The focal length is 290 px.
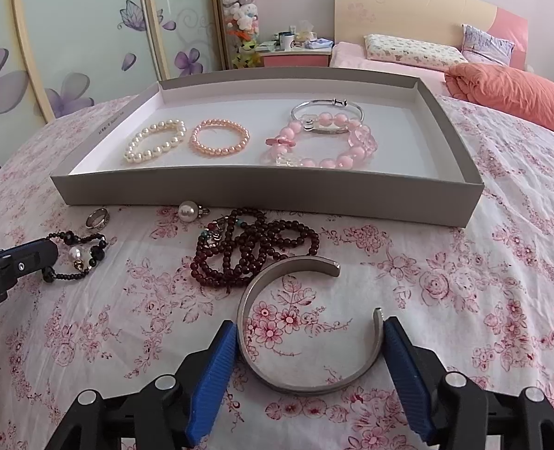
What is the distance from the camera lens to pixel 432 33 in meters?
1.475

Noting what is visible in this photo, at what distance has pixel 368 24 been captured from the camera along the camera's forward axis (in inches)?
62.30

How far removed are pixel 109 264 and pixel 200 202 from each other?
73 mm

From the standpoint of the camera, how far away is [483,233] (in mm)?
145

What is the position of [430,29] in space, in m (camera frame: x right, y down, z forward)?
(1.005, -1.421, 1.460)

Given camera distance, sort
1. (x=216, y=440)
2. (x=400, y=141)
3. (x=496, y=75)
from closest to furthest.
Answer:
(x=216, y=440) < (x=400, y=141) < (x=496, y=75)

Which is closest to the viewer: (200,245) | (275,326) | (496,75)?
(275,326)

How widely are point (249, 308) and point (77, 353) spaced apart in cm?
10.5

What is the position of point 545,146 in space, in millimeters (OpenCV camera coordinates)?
(323, -110, 227)

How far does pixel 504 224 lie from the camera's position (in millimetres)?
149

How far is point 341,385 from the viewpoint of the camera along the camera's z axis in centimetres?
9.7

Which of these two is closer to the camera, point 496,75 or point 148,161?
point 148,161

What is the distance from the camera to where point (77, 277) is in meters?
0.155

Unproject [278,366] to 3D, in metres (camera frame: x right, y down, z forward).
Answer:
(0.000, 0.059, 0.110)

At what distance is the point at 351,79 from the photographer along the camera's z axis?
11.20 inches

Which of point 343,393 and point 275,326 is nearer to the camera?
point 343,393

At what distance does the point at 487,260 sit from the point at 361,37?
209.7cm

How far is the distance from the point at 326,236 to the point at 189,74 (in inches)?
75.08

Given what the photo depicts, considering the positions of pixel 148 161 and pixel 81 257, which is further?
pixel 148 161

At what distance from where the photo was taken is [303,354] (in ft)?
0.370

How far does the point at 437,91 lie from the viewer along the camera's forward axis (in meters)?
1.094

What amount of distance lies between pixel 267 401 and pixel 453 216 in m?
0.139

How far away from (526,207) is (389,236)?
12.8cm
